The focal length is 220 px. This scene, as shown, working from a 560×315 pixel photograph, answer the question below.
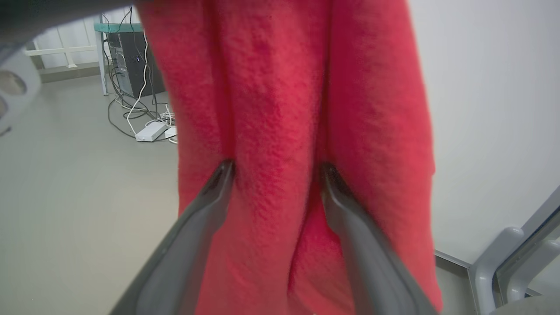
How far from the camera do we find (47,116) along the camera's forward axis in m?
1.292

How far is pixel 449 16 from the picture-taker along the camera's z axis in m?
0.396

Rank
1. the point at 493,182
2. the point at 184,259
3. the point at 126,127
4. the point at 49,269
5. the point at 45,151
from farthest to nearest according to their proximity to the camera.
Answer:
the point at 126,127 > the point at 45,151 > the point at 49,269 > the point at 493,182 > the point at 184,259

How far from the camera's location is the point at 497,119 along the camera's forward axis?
421 mm

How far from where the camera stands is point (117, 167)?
0.927 m

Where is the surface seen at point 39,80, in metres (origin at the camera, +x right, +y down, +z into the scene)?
(-2.065, -0.659, 1.736)

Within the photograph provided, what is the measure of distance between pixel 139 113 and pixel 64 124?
40.9cm

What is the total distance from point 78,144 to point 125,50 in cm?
70.5

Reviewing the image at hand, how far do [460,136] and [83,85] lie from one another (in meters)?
2.562

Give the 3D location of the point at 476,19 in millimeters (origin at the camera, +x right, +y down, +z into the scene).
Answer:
(374, -257, 377)

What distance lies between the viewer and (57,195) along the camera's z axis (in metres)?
0.761

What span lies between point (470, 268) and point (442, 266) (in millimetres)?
96

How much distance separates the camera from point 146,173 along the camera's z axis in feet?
2.983

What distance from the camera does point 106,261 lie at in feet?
1.903

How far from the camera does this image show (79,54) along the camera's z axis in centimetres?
188.7

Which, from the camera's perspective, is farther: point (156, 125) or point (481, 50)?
point (156, 125)

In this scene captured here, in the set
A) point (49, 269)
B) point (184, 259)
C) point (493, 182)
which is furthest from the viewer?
point (49, 269)

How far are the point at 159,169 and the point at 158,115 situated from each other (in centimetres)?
59.5

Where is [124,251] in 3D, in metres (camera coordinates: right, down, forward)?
(-0.448, 0.278, 0.610)

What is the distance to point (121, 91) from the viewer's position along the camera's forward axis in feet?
5.150

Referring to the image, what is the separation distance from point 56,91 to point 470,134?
8.342ft

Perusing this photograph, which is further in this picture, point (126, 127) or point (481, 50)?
point (126, 127)

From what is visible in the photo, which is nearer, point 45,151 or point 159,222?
point 159,222
